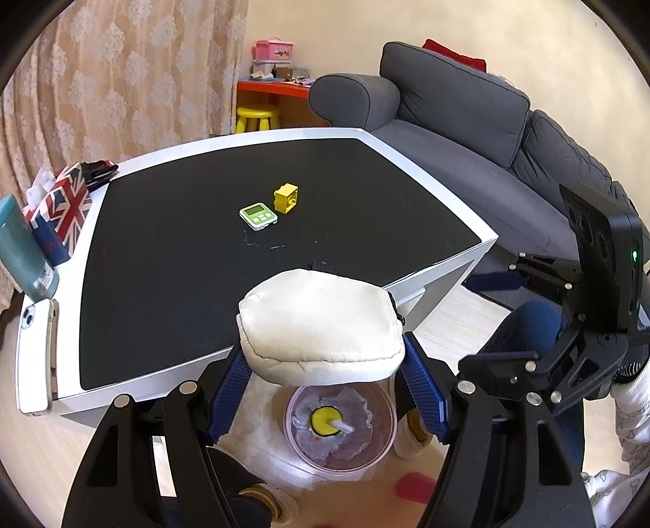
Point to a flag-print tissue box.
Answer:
(61, 211)

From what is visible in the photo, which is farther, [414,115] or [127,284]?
[414,115]

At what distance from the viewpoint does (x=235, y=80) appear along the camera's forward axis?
1.030 meters

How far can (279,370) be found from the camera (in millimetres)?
89

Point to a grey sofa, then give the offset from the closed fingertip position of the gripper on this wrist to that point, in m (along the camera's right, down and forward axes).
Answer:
(467,122), offset (0.674, -0.770, 0.763)

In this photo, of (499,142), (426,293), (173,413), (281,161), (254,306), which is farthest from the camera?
(499,142)

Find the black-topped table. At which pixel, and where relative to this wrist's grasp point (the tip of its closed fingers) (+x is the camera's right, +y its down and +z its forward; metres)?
[171,264], offset (-0.189, -0.048, 0.130)

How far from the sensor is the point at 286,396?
0.603 m

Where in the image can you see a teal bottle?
(20, 248)

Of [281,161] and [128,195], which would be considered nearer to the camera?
[128,195]

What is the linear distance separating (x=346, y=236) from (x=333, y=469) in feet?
1.321

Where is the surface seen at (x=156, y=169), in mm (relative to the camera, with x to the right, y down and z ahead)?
(-354, -218, 394)

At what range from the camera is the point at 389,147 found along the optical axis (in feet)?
2.077

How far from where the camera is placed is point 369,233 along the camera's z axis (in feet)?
1.166

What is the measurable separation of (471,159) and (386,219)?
807mm

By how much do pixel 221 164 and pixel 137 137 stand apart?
0.890 metres

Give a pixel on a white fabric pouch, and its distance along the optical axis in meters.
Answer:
(321, 325), 0.107 meters

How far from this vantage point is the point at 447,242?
38.2 cm

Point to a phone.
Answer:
[35, 358]

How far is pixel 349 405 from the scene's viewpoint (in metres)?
0.520

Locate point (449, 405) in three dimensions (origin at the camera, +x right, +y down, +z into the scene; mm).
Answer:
(40, 43, 66)

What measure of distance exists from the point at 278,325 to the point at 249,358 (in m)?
0.019

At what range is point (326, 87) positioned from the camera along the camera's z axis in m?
0.657
